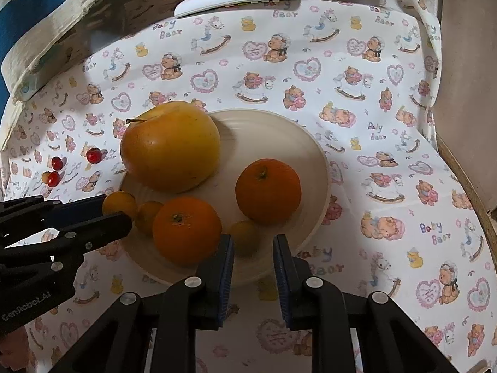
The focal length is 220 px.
Q1. Moving leftward in the image from the small orange @ (268, 187), is the gripper heading away from or toward the large yellow-orange fruit @ (172, 151)?
A1. toward

Q2. To make the large yellow-orange fruit @ (172, 151)'s bounding box enclose the small orange @ (268, 187) as well, do you extend it on the left or right side?
A2. right

